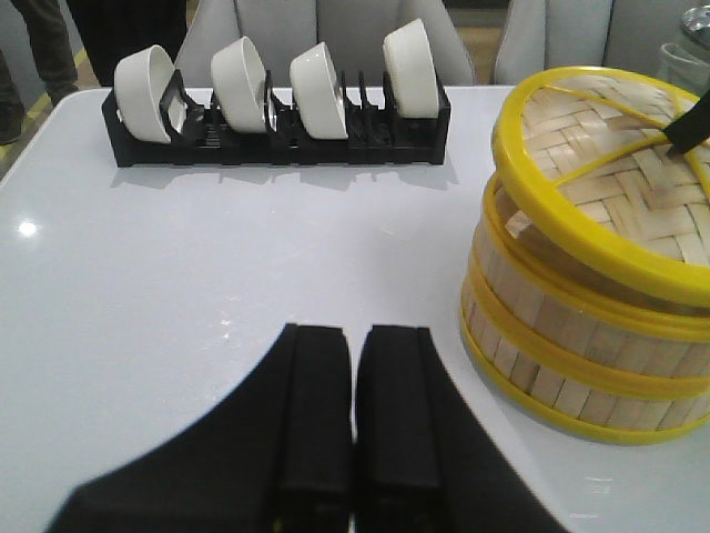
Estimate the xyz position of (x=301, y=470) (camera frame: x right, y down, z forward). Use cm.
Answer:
(-0.7, 3.1, 7.5)

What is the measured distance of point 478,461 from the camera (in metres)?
0.078

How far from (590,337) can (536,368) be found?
56 mm

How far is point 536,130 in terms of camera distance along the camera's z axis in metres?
0.375

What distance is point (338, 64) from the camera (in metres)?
0.969

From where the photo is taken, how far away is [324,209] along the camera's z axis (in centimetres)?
61.4

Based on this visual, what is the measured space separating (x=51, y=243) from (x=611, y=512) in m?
0.545

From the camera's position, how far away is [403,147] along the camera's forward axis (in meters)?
0.677

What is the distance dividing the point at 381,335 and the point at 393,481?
0.039m

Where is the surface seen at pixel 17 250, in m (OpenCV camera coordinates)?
(-0.338, 0.008, 0.548)

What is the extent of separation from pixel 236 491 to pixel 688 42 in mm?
782

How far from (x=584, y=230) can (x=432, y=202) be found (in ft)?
1.090

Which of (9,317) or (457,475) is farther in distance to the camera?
(9,317)

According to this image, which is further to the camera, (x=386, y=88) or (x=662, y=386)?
(x=386, y=88)

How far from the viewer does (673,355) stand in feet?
1.120

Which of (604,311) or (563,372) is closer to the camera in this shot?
(604,311)

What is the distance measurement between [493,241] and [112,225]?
0.404 metres

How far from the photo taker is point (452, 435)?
83mm

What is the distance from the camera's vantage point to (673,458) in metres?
0.394

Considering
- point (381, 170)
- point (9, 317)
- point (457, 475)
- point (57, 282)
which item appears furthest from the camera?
point (381, 170)

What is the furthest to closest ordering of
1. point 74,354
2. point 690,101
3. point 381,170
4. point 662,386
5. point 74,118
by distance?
point 74,118, point 381,170, point 74,354, point 690,101, point 662,386

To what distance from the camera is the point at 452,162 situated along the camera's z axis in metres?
0.696

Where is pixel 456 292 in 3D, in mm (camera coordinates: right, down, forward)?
(96, 48, 517)
